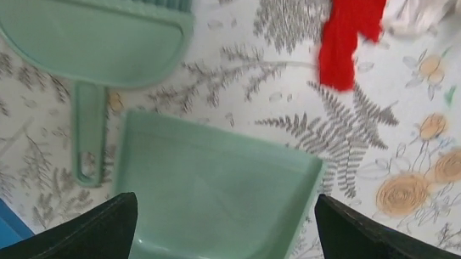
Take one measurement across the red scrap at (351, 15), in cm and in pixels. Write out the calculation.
True size ≈ 3.2 cm
Edge pixels: (332, 8), (380, 27)
Apparent size = √((380 - 332)² + (27 - 8)²) = 52 px
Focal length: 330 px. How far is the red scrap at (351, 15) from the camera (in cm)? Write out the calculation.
Distance from the camera = focal length · true size / apparent size = 330 · 3.2 / 52 = 20.3 cm
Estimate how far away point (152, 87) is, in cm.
21.9
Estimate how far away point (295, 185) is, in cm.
25.3
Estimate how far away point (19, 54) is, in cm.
20.7
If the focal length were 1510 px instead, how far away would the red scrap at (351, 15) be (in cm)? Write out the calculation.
Distance from the camera = focal length · true size / apparent size = 1510 · 3.2 / 52 = 92.9 cm
